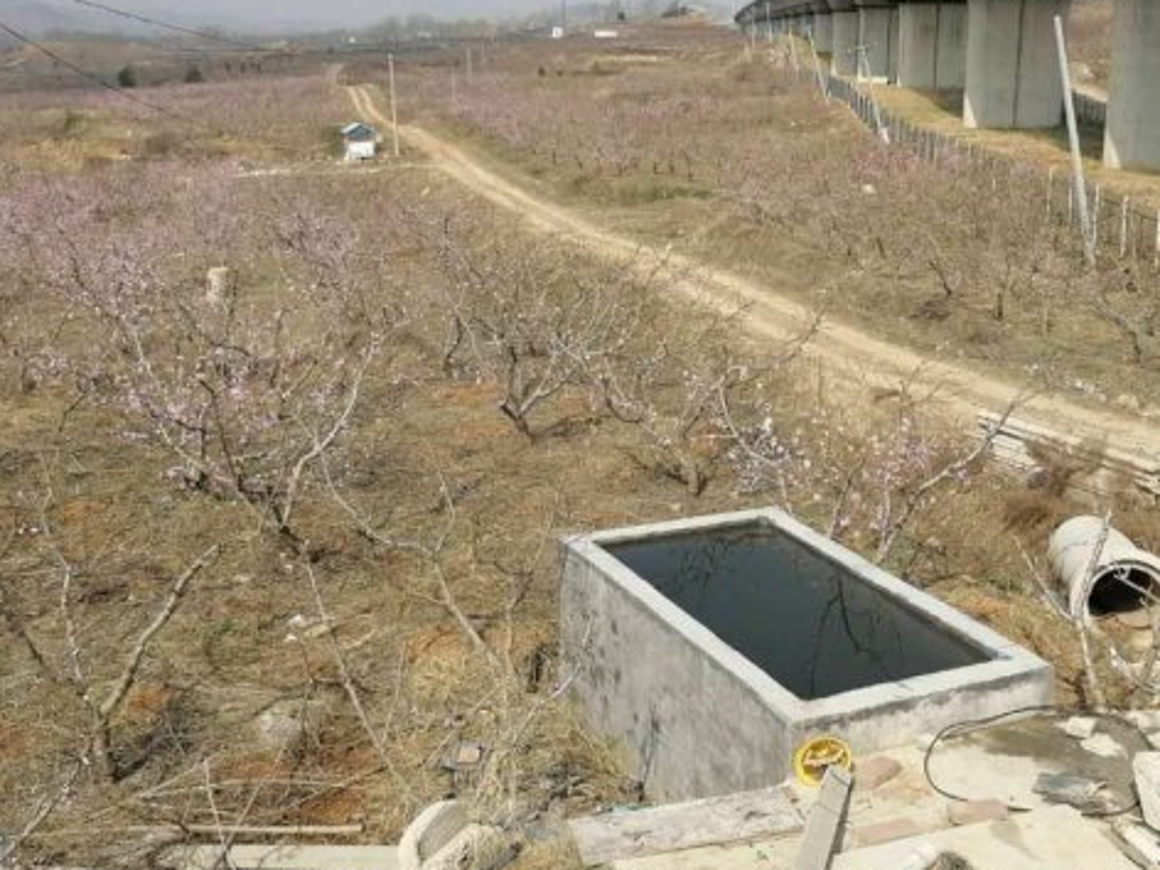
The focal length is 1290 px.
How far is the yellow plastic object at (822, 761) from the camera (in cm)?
618.8
